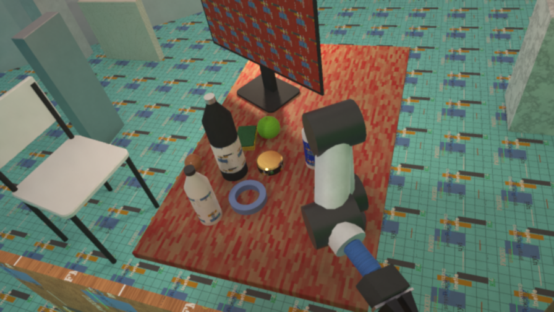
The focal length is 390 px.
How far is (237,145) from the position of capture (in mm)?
1172

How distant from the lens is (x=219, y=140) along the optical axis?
112.0 cm

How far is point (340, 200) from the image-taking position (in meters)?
0.820

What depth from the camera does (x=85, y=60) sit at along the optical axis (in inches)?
97.05

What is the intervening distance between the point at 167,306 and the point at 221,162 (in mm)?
617

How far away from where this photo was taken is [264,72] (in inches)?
58.50

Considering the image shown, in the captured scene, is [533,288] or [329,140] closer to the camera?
[329,140]

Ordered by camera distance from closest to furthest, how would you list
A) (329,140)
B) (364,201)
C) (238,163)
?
(329,140)
(364,201)
(238,163)

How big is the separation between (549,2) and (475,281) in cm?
136.0

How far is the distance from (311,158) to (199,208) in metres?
0.370

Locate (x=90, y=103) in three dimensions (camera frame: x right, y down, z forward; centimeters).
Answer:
(-121.7, -34.5, 254.5)

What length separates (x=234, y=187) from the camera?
3.945 feet

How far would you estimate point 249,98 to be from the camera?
1.524m

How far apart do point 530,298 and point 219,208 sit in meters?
1.404

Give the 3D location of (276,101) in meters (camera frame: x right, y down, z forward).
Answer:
(-0.004, -0.209, 1.486)

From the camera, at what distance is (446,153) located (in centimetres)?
224.3

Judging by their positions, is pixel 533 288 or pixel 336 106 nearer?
pixel 336 106
